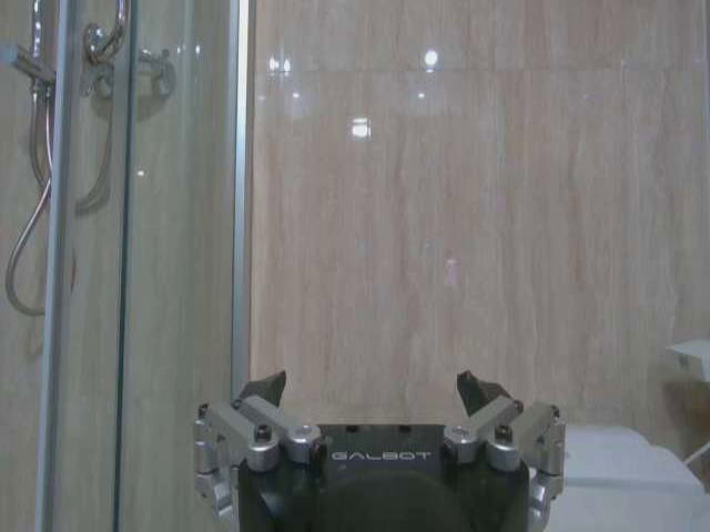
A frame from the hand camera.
- What distance separates the surface at 335,156 from the camera? Reply in plain English.
- The scene depth at the surface at 335,156 is 88.1 centimeters.
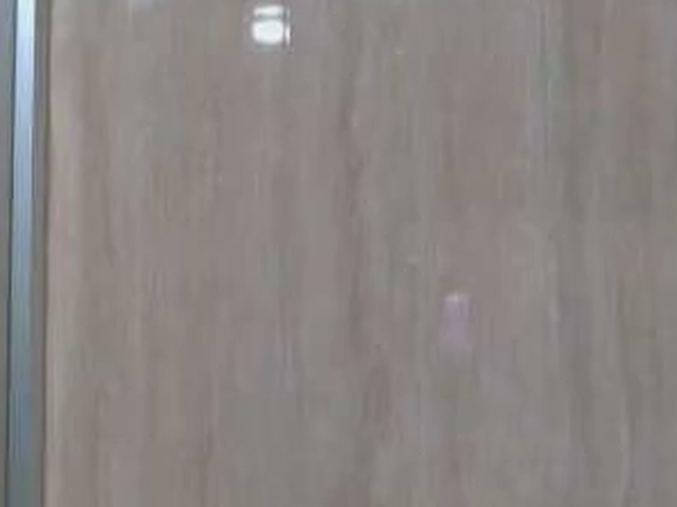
- What distance separates the surface at 324,193 from the camera? Reply in plain English.
- The scene depth at the surface at 324,193 is 87.6 centimeters.
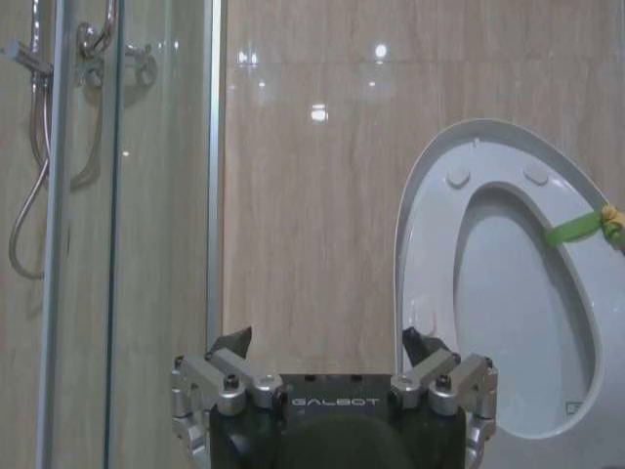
- What distance separates the surface at 237,181 from the camera? Reply in plain English.
- The scene depth at the surface at 237,181 is 88.6 centimeters.
